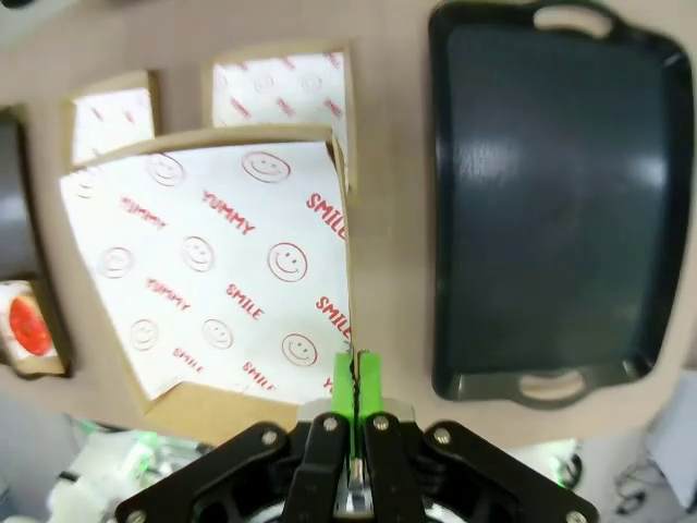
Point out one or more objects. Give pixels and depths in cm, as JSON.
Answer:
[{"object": "red donut", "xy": [27, 325], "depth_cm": 41.6}, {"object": "lifted box", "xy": [208, 263], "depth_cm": 15.6}, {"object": "empty boxes", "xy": [281, 92], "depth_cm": 32.9}]

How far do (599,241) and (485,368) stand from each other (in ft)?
0.606

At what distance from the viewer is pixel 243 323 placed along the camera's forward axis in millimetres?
165

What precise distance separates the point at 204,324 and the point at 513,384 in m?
0.357

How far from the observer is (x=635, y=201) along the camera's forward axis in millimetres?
331

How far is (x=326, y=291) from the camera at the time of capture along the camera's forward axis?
151 millimetres

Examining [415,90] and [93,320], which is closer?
[415,90]

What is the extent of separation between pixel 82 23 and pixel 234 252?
0.418m

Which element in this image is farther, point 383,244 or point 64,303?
point 64,303

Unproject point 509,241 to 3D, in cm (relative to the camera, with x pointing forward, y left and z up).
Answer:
(35.8, -15.3, 3.0)

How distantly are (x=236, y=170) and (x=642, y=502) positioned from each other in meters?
2.946

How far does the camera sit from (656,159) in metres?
0.313

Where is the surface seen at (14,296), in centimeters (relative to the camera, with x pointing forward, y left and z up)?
(40.9, 46.8, -3.4)

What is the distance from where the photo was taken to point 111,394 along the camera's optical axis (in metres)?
0.488

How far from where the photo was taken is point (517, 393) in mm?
400

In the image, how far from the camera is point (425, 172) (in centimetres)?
35.0

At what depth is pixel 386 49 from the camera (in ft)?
1.030

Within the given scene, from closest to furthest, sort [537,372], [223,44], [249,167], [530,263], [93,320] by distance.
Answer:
[249,167], [223,44], [530,263], [537,372], [93,320]
